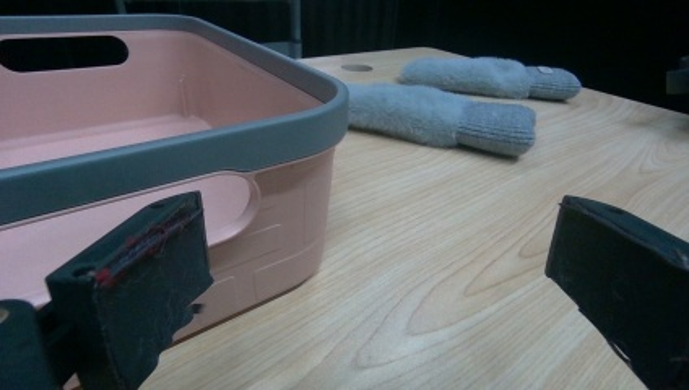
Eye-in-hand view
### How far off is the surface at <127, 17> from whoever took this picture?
Approximately 281 mm.

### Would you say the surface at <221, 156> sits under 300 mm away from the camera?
Yes.

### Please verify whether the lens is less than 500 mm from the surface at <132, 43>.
Yes.

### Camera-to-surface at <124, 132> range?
Approximately 310 mm.

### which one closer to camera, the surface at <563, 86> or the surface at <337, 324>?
The surface at <337, 324>.

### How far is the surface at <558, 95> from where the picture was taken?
Approximately 445 mm.

